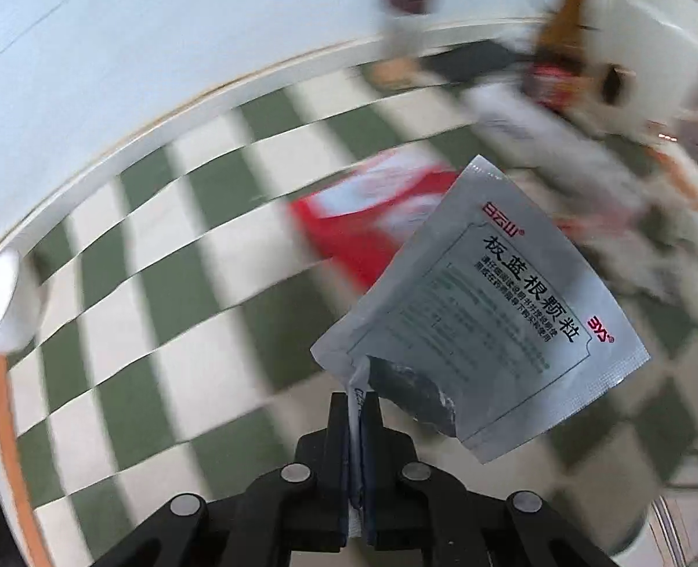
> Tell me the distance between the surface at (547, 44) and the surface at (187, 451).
48.0 cm
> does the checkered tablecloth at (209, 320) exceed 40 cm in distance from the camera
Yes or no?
no
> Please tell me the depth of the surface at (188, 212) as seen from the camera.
30.8 cm
